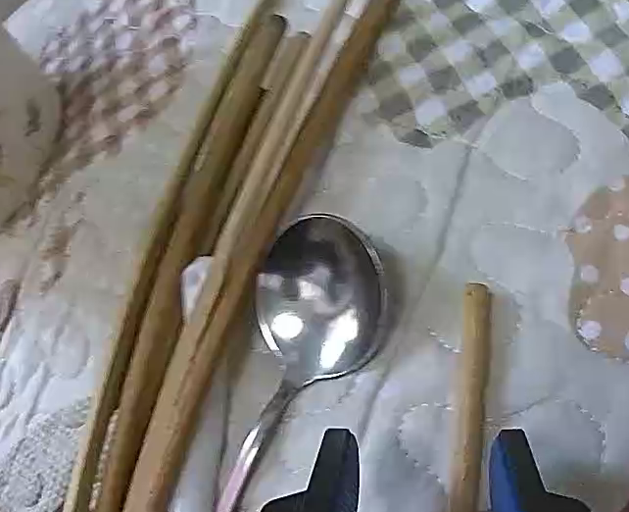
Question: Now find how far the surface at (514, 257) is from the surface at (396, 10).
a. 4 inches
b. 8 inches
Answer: a.

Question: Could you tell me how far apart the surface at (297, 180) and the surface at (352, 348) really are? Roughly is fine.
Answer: 2 inches

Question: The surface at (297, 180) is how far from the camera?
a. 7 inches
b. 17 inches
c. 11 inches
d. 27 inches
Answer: a.

